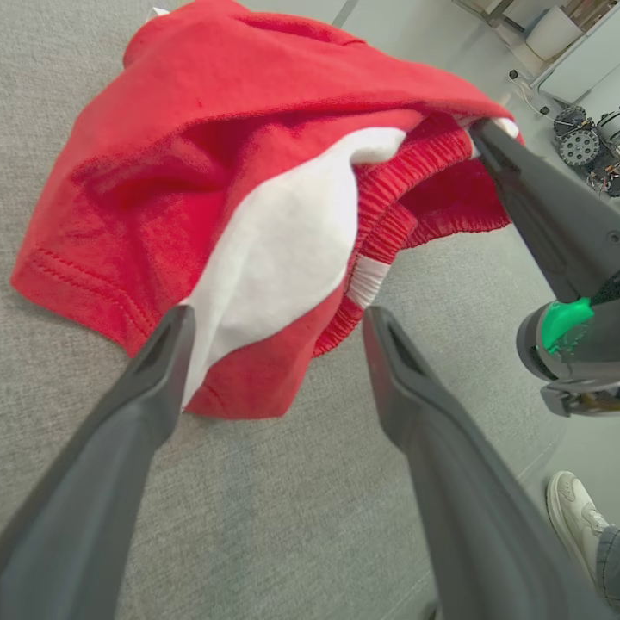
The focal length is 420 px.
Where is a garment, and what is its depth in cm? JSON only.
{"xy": [266, 162], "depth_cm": 11.4}
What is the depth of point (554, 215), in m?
0.146
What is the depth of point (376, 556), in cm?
18.7
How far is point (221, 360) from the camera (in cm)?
12.5
